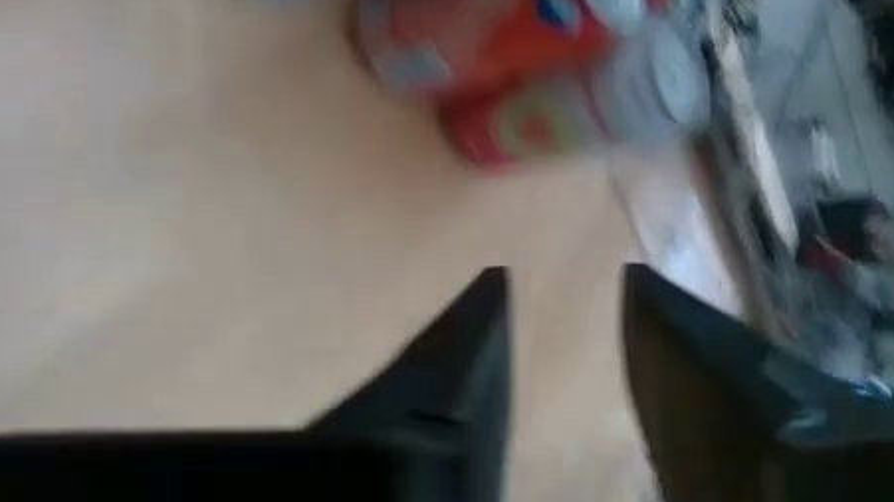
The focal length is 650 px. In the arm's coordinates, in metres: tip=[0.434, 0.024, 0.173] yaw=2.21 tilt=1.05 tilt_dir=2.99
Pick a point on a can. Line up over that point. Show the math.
Can: at (506, 4)
Going straight down, the gripper lands at: (124, 338)
Gap right in the image ≈ 0.072 m
Gap up in the image ≈ 0.121 m
Image right, in the arm's axes = (cos(yaw), sin(yaw)) = (cos(2.21), sin(2.21)) = (-0.597, 0.803)
Image up, in the arm's axes = (-sin(yaw), cos(yaw)) = (-0.803, -0.597)
Move = gap right × image right + gap up × image up = 0.072 × (-0.597, 0.803) + 0.121 × (-0.803, -0.597) = (-0.140, -0.014) m
Target = tip + move = (0.434, 0.024) + (-0.140, -0.014) = (0.294, 0.010) m
Length of the move = √((-0.140)² + (-0.014)²) = 0.141 m
Lined up already (within 0.02 m)? 0.141 ≥ 0.02, so no
